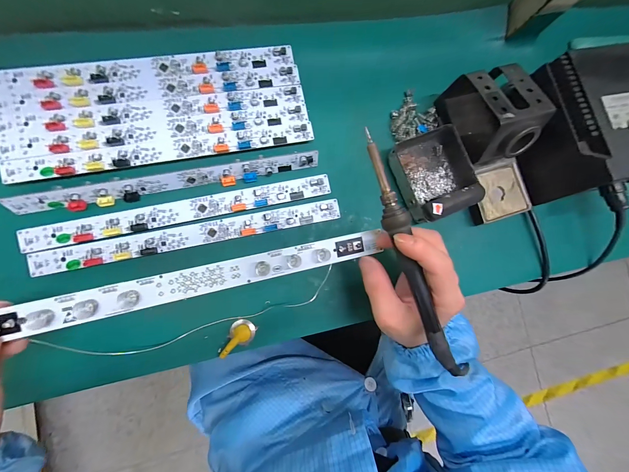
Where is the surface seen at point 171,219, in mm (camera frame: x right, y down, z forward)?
(-140, -16, 263)

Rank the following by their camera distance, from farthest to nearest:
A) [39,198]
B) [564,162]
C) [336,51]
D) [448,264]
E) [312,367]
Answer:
1. [312,367]
2. [336,51]
3. [564,162]
4. [39,198]
5. [448,264]

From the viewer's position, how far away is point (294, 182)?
284 mm

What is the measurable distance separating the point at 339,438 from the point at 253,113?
0.36 metres

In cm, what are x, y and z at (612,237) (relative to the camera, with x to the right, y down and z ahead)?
(35.4, 0.1, 31.7)

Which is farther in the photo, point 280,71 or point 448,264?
point 280,71

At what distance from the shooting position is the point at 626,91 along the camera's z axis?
0.850ft

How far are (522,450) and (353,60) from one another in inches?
18.64

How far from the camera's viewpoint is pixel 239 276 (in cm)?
21.1

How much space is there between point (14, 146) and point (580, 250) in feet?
2.08

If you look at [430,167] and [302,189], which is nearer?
[302,189]

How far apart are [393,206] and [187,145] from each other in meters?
0.21

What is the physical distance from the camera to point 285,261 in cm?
22.0

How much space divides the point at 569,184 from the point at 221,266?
36.1cm

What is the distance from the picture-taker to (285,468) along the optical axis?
0.946ft

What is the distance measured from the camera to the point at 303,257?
22.3 centimetres

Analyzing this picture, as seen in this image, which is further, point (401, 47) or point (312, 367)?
point (312, 367)

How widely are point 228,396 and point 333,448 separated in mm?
195

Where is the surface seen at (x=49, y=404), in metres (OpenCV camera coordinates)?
(-0.834, 0.532, 0.843)

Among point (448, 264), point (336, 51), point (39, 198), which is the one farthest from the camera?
point (336, 51)

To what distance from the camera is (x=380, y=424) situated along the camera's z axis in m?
0.40

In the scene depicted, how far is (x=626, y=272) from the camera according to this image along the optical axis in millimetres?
1184

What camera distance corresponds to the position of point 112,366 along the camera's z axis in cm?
25.7
